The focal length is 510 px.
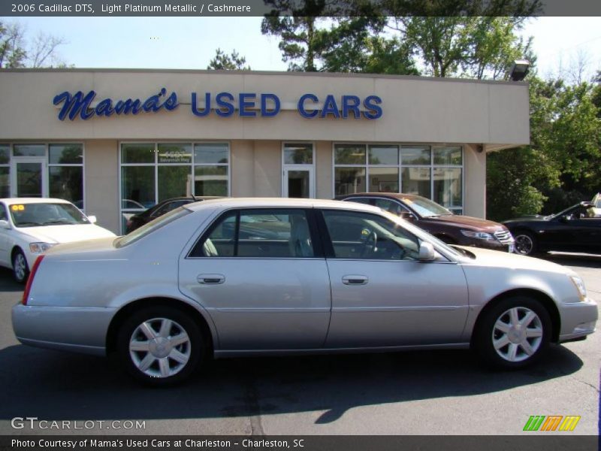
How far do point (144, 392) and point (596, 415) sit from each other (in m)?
3.49

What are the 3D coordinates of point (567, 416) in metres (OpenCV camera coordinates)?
(1.98, 1.42, 3.79)

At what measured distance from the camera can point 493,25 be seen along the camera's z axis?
93.3ft

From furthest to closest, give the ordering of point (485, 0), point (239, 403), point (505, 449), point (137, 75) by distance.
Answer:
point (485, 0), point (137, 75), point (239, 403), point (505, 449)

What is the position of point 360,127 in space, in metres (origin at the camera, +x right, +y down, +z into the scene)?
(1.89, -3.09, 16.16)

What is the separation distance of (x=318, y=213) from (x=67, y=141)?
13822mm

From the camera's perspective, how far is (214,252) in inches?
171

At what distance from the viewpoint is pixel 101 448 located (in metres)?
3.34

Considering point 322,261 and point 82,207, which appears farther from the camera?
point 82,207

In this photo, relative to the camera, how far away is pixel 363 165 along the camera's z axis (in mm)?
17031

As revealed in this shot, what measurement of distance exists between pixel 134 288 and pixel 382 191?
13751 millimetres

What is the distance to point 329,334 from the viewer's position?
4297mm

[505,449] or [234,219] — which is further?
[234,219]

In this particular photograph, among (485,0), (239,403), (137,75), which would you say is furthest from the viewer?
(485,0)

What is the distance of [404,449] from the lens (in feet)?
10.9

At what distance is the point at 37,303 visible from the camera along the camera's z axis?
4.16 metres

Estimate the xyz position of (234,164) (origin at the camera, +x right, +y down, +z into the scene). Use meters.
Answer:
(-2.10, -1.95, 16.33)

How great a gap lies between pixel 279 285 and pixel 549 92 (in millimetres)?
31974

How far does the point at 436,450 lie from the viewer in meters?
3.30

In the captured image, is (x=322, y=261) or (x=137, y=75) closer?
(x=322, y=261)

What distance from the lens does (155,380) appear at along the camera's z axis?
4.20m

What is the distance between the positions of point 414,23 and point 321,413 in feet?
96.1

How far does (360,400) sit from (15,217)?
8.07 m
